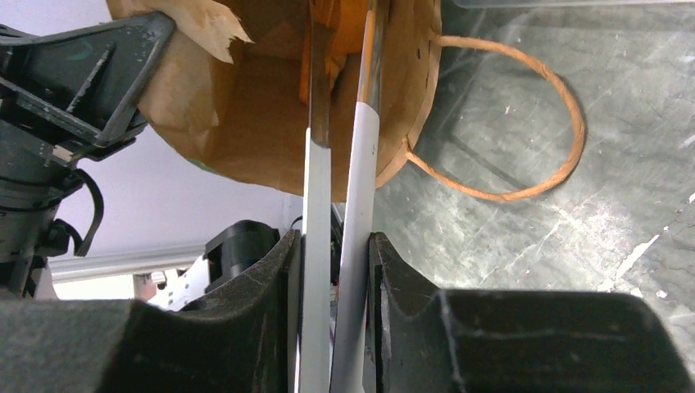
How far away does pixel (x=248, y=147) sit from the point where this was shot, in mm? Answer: Around 272 millimetres.
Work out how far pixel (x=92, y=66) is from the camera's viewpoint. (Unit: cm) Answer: It's roughly 21 centimetres from the lens.
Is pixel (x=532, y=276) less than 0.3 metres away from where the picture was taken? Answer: Yes
